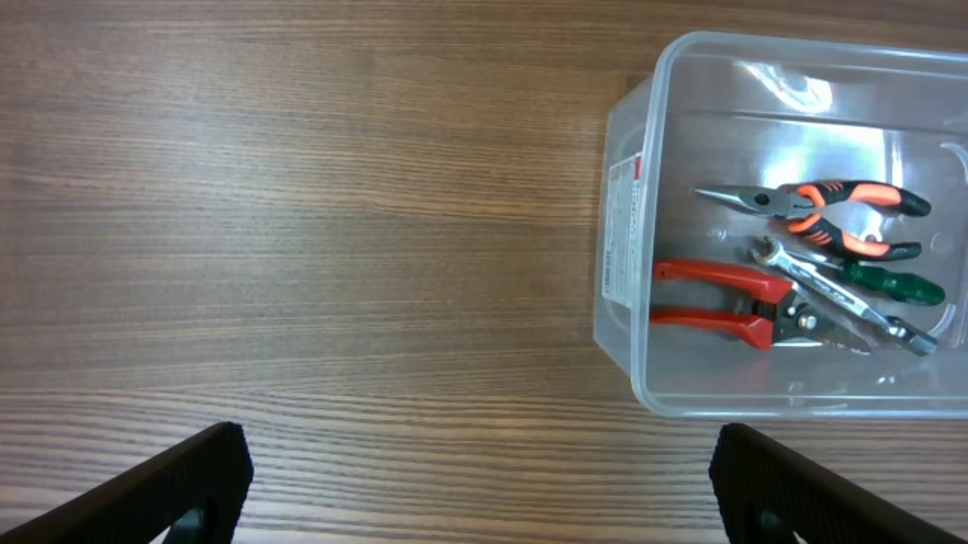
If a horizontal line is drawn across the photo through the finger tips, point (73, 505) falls below it.
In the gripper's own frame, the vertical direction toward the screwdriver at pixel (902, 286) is down.
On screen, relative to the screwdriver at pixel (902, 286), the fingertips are lower.
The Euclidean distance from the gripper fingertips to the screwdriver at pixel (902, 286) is 38.6 cm.
